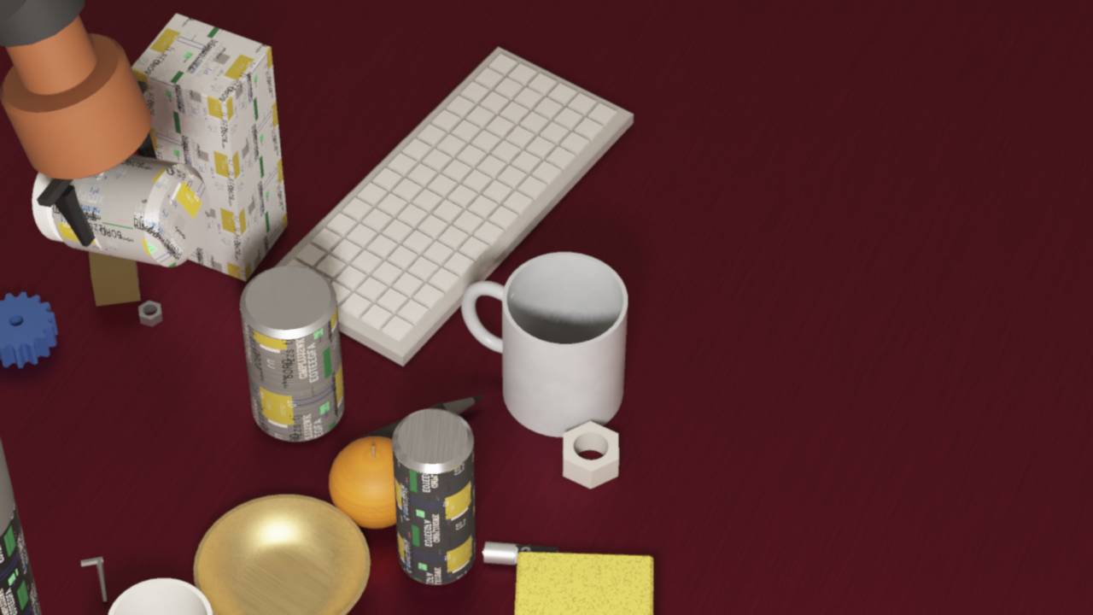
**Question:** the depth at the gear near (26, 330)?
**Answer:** 1.97 m

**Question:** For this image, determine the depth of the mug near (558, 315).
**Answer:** 1.97 m

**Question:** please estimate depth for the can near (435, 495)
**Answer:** 1.77 m

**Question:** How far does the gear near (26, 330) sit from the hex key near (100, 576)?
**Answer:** 0.22 m

